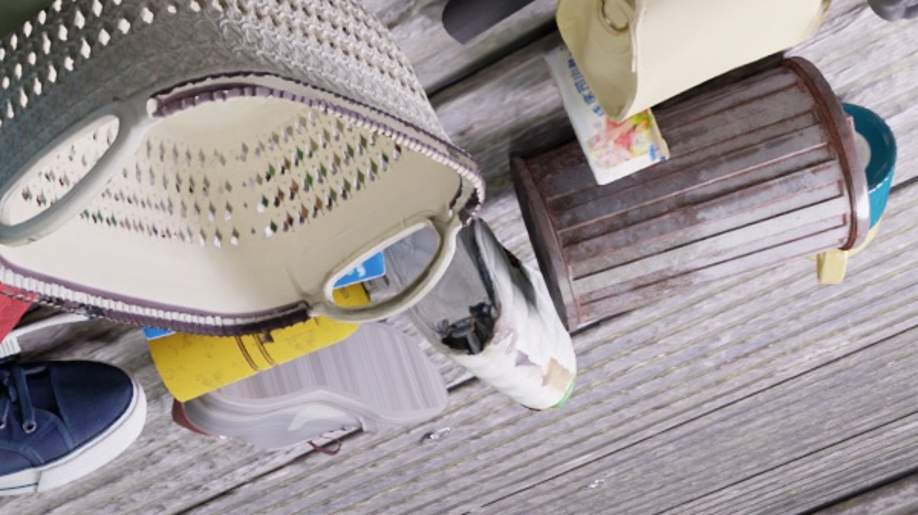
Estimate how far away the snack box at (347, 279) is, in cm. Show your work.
Edges: (148, 339), (386, 262)
Actual size across the view ≈ 15.9 cm
Apparent size = √((386 − 148)² + (339 − 262)²) = 250 px
Focal length ≈ 1400 px
Depth = focal length × actual size / apparent size = 1400 × 15.9 / 250 = 89.0 cm
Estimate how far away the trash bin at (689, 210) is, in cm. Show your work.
Edges: (527, 233), (855, 136)
Actual size across the view ≈ 22.3 cm
Apparent size = √((855 − 527)² + (233 − 136)²) = 342 px
Depth = focal length × actual size / apparent size = 1400 × 22.3 / 342 = 91.3 cm
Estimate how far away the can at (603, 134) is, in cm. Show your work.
Edges: (559, 46), (616, 180)
Actual size across the view ≈ 8.5 cm
Apparent size = √((616 − 559)² + (180 − 46)²) = 146 px
Depth = focal length × actual size / apparent size = 1400 × 8.5 / 146 = 81.5 cm
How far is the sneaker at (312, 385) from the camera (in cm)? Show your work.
Edges: (174, 414), (437, 367)
Actual size across the view ≈ 21.1 cm
Apparent size = √((437 − 174)² + (414 − 367)²) = 267 px
Depth = focal length × actual size / apparent size = 1400 × 21.1 / 267 = 110.6 cm
